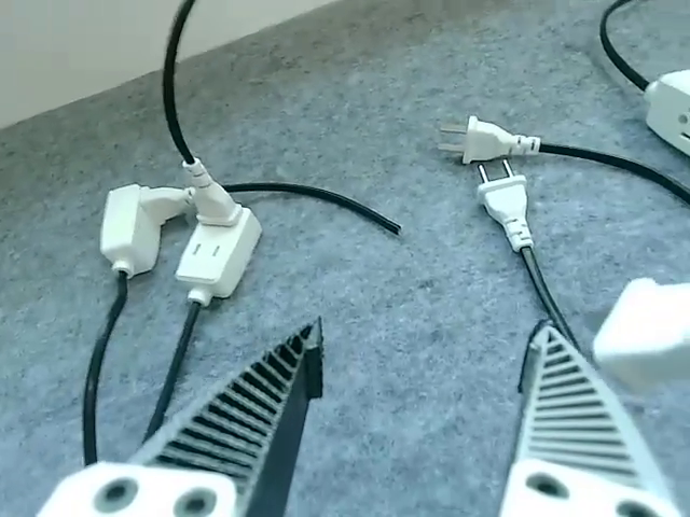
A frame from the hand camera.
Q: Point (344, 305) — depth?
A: Around 23 centimetres.
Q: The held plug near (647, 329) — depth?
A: Around 9 centimetres.
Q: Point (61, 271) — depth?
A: Around 30 centimetres.
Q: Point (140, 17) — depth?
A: Around 38 centimetres.
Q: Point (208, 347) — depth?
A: Around 24 centimetres.
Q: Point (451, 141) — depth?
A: Around 27 centimetres.
